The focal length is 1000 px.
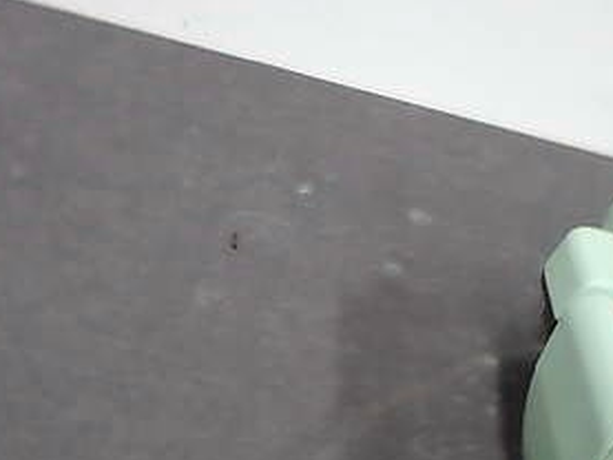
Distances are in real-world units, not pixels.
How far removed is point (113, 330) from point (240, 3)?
36.6cm

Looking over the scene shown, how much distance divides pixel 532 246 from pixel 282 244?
0.495 ft

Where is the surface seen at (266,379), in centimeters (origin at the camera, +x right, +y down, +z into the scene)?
(-1.5, 5.5, 36.7)

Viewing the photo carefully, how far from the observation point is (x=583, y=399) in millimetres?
289

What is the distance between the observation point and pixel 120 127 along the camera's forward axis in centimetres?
54.3

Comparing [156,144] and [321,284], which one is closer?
[321,284]

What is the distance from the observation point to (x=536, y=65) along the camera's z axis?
69.7 cm

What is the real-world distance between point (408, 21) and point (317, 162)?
16.7 centimetres

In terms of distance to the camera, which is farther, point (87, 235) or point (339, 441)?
point (87, 235)

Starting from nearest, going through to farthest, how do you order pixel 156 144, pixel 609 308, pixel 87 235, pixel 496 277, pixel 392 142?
pixel 609 308, pixel 87 235, pixel 496 277, pixel 156 144, pixel 392 142

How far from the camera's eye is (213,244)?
0.453m

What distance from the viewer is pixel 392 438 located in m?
0.353

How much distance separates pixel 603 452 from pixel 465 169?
37.3cm

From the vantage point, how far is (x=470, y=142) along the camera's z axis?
2.187 feet

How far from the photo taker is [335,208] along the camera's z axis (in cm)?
51.8

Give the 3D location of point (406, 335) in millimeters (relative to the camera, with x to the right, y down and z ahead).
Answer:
(42, 44, 421)

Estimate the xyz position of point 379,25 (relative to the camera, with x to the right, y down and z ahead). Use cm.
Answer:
(4.9, -13.5, 69.0)

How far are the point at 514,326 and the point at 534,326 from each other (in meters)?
0.011

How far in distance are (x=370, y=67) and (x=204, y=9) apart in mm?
116

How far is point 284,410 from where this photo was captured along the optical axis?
353 millimetres

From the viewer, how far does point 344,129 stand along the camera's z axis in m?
0.626

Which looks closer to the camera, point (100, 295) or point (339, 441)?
point (339, 441)

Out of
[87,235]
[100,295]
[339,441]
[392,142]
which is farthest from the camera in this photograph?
[392,142]
